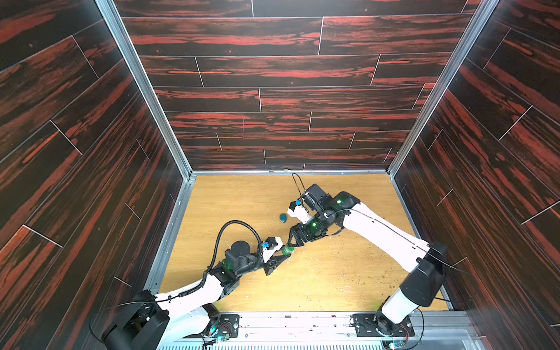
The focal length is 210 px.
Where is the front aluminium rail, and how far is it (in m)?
(259, 330), 0.751 m
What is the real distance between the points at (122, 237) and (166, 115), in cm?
55.7
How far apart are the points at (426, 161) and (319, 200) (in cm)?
68.4
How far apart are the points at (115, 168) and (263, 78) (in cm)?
62.3
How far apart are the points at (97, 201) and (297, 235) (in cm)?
62.4
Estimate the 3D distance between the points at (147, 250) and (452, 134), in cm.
131.7
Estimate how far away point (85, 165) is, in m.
0.614
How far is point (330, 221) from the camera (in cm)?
55.8
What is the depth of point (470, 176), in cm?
74.2
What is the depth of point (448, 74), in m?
0.818
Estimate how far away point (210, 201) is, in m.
1.113
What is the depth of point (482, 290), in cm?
70.9
